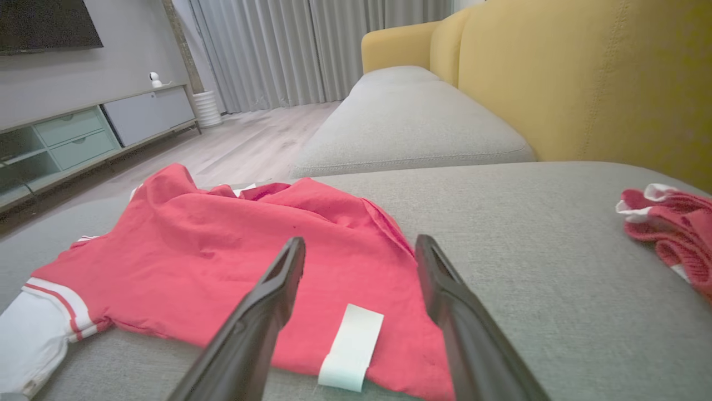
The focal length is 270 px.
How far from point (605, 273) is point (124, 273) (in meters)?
0.421

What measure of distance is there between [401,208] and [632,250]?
0.204 metres

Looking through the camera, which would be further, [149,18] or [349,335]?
[149,18]

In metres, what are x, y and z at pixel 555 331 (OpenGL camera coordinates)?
(0.127, -0.069, -0.170)

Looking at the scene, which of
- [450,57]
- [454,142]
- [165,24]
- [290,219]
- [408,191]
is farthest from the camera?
[165,24]

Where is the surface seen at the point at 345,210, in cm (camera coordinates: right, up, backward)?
(-1.2, 1.3, -28.8)

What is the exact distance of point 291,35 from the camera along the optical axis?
10.511 feet

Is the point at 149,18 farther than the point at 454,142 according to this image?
Yes

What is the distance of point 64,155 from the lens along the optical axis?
63.14 inches

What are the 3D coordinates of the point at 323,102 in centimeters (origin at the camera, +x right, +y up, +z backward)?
(-43.2, 155.6, -354.8)

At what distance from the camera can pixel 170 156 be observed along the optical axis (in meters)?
2.224

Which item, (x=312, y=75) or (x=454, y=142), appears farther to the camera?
(x=312, y=75)

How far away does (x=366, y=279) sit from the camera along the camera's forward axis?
0.219m

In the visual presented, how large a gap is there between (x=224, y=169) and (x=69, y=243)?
151.6cm

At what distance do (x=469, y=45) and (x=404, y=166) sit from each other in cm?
93.1

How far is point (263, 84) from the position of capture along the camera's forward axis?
139.54 inches

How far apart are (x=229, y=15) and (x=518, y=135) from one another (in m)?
3.858

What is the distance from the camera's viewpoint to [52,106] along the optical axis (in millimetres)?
1780

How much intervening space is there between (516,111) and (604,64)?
0.279 meters

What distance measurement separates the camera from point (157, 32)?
2632 mm

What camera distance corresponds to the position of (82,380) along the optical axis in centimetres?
18.4

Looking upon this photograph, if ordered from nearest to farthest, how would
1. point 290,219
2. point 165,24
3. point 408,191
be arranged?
1. point 290,219
2. point 408,191
3. point 165,24

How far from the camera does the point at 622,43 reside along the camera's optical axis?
1.281 ft
